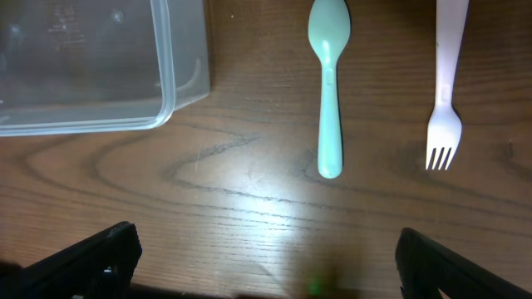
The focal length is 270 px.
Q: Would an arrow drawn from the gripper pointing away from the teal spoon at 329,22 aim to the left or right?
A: left
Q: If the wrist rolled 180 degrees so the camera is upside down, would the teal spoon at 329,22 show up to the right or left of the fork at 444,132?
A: right
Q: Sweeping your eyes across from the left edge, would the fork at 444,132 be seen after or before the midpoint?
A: after
